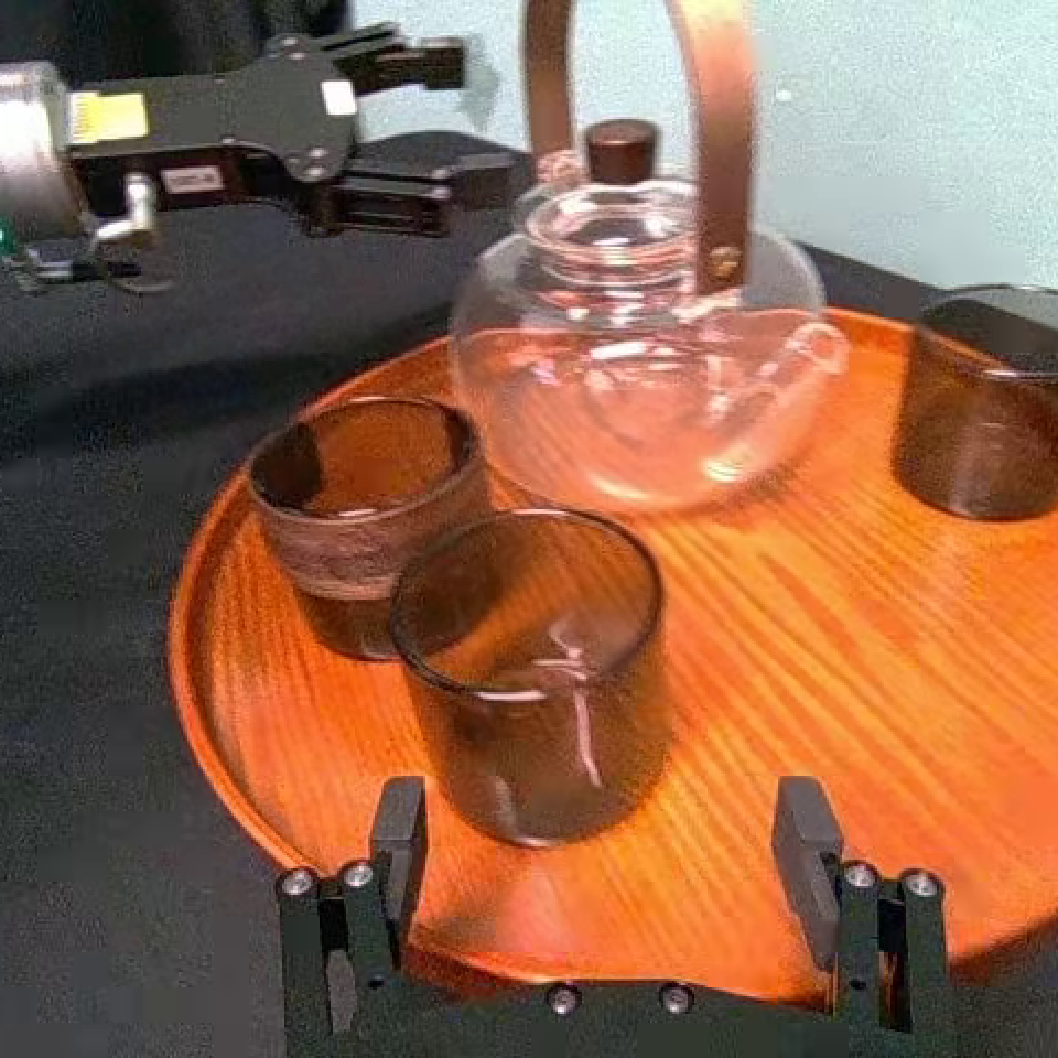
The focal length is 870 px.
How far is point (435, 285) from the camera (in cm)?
51.6
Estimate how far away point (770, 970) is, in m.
0.192
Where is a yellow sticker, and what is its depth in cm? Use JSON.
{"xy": [104, 120], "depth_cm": 29.8}
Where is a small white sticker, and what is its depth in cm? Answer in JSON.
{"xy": [197, 177], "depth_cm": 30.4}
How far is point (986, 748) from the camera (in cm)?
23.2
